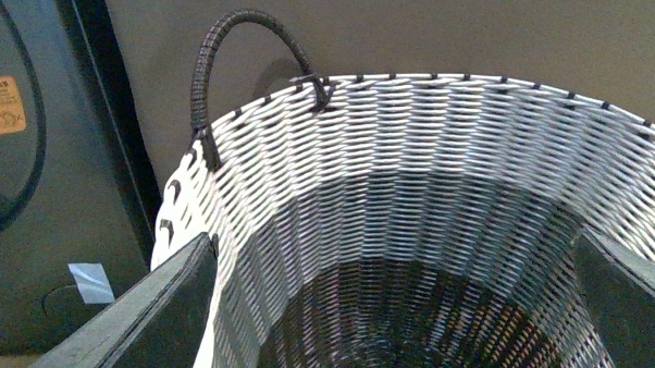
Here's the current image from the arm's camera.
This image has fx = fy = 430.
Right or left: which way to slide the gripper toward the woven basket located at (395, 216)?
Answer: right
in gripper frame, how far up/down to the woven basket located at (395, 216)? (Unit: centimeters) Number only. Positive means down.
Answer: 20.5
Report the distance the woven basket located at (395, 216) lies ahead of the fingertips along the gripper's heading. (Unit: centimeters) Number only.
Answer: 25.6
